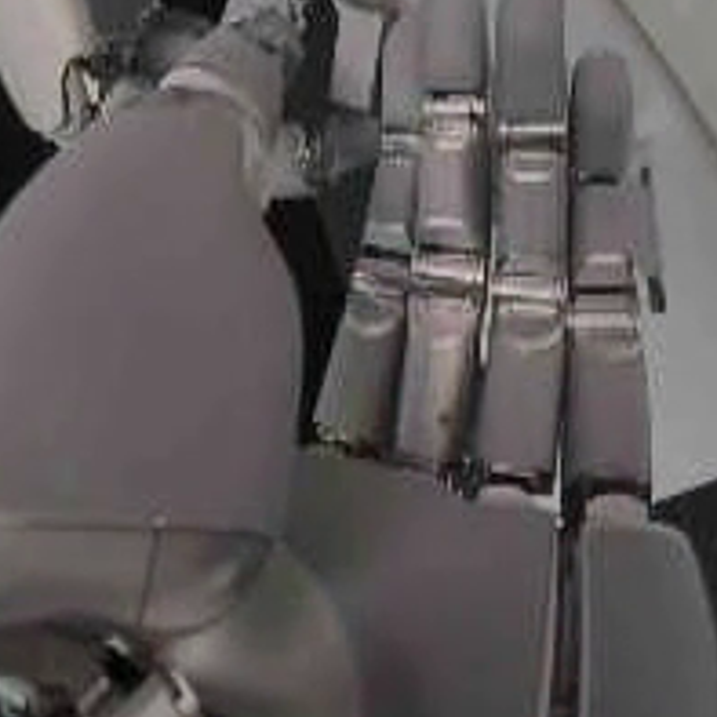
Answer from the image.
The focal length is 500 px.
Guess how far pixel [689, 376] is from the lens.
158 millimetres
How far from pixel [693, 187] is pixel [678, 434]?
73 millimetres
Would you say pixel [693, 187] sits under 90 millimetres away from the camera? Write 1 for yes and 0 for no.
0
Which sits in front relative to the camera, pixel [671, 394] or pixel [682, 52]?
pixel [682, 52]
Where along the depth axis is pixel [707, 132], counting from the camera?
127 millimetres
